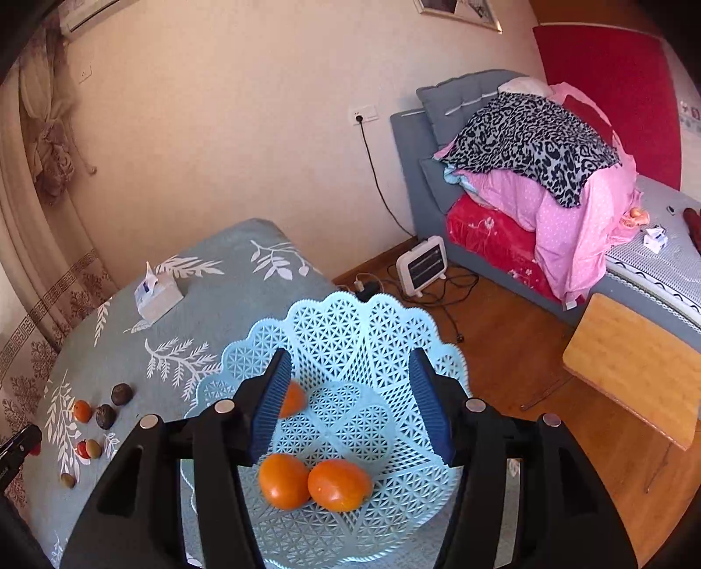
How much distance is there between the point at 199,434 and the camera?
2.40 inches

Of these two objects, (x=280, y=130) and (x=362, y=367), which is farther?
(x=280, y=130)

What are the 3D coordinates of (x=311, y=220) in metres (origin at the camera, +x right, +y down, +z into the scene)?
(-0.188, -0.350, 1.387)

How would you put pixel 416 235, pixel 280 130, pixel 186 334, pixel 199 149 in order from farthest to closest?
1. pixel 416 235
2. pixel 280 130
3. pixel 199 149
4. pixel 186 334

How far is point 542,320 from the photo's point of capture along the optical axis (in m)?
1.002

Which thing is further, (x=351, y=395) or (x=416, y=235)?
(x=416, y=235)

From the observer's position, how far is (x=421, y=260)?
4.391ft

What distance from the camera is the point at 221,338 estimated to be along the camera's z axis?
336 millimetres

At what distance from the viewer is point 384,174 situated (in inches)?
57.45

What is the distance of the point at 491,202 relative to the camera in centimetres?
108.5

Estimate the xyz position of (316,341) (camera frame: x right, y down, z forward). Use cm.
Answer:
(-2.9, 5.0, 24.6)

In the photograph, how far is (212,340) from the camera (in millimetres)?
338

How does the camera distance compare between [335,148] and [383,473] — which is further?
[335,148]

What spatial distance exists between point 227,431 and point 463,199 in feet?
4.742

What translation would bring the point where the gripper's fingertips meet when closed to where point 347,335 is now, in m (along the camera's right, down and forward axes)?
(-0.001, 0.006, 0.107)

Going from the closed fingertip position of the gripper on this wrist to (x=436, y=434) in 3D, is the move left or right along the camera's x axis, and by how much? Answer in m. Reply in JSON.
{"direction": "right", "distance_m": 0.028}

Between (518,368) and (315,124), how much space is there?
4.762ft

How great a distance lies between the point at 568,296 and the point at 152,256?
1.828 meters

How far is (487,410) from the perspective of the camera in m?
0.071

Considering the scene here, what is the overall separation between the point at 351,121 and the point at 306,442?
1.457 meters

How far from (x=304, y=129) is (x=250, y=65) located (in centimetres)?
45.1

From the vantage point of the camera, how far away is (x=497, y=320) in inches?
43.52

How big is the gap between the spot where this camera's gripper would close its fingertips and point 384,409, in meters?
0.091

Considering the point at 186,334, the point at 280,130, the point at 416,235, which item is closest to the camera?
the point at 186,334

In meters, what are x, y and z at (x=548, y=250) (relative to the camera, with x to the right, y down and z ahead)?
(0.778, -0.143, 0.824)

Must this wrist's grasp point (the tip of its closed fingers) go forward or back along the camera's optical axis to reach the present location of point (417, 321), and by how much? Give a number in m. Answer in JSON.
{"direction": "forward", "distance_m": 0.056}

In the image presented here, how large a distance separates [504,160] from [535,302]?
0.663 metres
